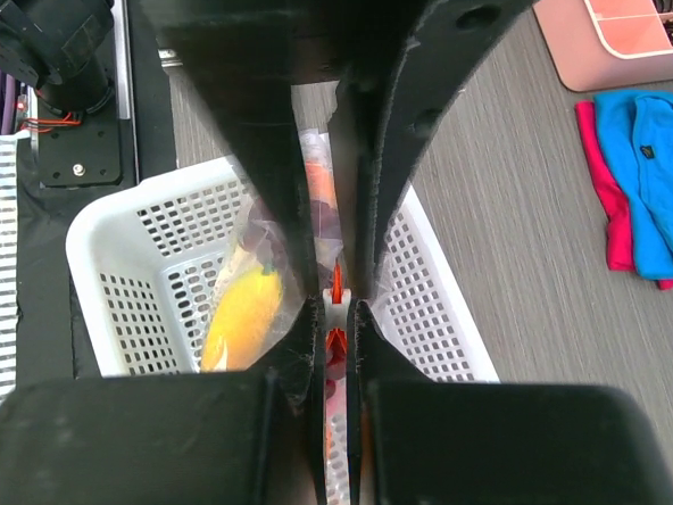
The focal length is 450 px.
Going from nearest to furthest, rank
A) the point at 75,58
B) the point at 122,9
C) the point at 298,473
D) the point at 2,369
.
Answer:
the point at 298,473, the point at 75,58, the point at 2,369, the point at 122,9

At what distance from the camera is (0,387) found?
0.377 meters

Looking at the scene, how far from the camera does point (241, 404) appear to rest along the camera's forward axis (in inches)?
1.64

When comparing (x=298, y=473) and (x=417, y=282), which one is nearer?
(x=298, y=473)

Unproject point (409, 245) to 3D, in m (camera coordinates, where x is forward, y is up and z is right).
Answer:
(0.381, 0.006, 0.063)

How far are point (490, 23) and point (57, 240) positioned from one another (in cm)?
43.5

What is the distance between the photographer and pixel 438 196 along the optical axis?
1.626 ft

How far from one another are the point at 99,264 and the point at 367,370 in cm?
30.2

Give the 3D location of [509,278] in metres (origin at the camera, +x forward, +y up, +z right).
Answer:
(0.488, -0.028, 0.193)

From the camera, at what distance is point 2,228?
40.7 centimetres

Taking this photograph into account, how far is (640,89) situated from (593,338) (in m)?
0.343

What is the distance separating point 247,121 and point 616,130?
57.9 centimetres

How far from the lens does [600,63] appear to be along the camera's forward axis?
1.655 feet

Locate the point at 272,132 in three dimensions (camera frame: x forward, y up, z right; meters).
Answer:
(0.100, 0.027, -0.014)

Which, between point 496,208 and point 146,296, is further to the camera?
point 496,208

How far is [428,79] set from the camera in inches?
3.65

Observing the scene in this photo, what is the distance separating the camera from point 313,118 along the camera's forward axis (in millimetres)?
492

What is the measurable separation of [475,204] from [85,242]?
15.20 inches

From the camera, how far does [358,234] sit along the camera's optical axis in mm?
138

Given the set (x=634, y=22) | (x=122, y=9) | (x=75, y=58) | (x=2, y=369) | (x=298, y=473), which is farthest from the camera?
(x=634, y=22)

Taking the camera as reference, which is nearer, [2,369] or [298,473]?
[298,473]

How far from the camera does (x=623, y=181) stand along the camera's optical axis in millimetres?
517

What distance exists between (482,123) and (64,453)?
561mm
